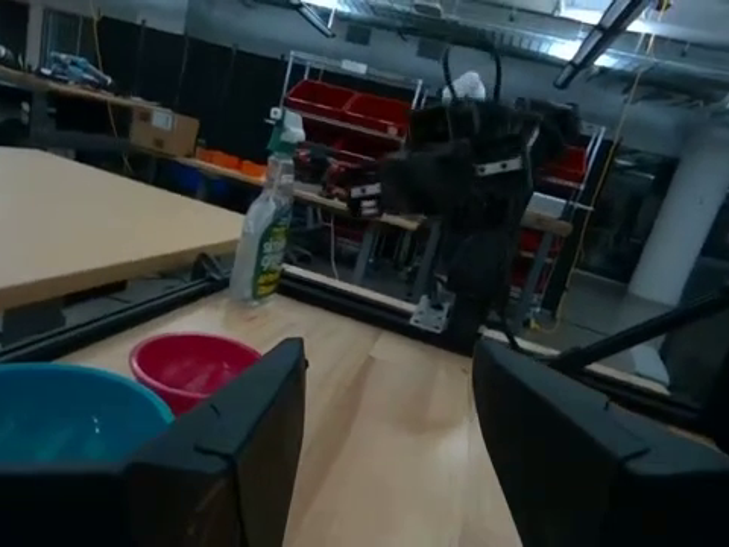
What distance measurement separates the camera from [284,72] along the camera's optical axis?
4.185m

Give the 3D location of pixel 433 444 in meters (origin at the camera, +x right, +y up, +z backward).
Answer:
(0.067, -0.166, -0.476)

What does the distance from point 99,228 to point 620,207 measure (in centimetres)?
492.2

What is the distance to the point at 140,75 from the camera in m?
4.382

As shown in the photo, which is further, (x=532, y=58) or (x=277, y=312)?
(x=532, y=58)

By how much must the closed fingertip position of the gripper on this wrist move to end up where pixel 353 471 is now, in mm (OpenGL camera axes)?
(-18, -144, -296)

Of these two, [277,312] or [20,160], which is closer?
[277,312]

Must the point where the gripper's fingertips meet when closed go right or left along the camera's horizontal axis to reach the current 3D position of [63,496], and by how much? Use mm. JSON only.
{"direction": "left", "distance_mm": 29}

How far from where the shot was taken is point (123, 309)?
54.6cm

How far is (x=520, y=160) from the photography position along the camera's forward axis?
16.84 inches

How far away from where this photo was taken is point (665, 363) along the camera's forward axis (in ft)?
5.320

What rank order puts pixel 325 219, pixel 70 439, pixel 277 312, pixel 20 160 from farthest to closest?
pixel 325 219 > pixel 20 160 > pixel 277 312 > pixel 70 439

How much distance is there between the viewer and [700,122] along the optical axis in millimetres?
4484

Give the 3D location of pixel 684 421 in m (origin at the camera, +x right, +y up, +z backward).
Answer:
(0.440, -0.204, -0.679)

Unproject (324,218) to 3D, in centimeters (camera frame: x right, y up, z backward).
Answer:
(-29.7, 40.4, -359.7)

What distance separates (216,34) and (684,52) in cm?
424.1

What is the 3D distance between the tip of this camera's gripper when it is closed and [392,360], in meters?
0.545

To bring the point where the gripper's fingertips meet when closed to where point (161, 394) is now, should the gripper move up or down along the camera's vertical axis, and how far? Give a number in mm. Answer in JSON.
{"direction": "down", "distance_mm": 70}

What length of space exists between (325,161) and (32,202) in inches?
89.74

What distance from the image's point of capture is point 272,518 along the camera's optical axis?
78 millimetres

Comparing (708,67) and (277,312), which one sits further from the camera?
(708,67)

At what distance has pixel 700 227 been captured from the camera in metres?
4.524

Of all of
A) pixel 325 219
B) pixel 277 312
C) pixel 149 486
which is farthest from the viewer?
pixel 325 219

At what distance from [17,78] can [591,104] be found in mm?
4629

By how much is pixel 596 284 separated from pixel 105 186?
16.472 ft

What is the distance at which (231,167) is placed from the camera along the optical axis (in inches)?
115.46

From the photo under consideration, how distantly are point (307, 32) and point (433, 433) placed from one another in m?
5.057
